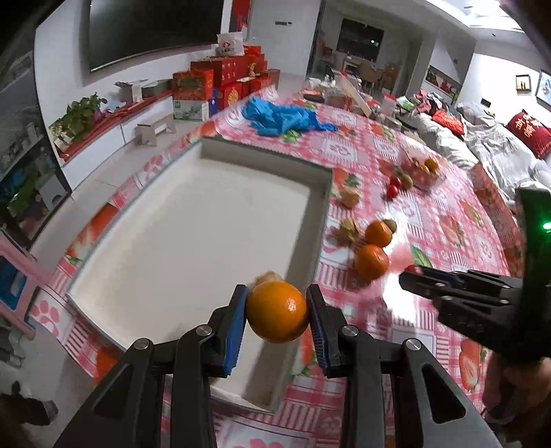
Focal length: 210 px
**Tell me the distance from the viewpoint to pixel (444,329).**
184 mm

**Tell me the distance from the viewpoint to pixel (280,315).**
97 mm

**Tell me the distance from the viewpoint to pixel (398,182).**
333 mm

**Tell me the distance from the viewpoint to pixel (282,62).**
3265 mm

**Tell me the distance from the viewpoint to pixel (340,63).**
3603 mm

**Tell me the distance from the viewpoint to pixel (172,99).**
1440 mm

